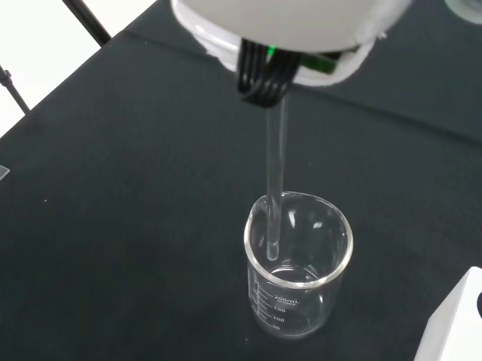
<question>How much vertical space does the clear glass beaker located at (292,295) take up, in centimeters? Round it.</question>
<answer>10 centimeters</answer>
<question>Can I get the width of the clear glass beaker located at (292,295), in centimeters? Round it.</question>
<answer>6 centimeters</answer>
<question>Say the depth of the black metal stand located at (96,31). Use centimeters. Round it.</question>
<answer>62 centimeters</answer>
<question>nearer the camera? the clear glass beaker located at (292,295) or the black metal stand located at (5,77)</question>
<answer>the clear glass beaker</answer>
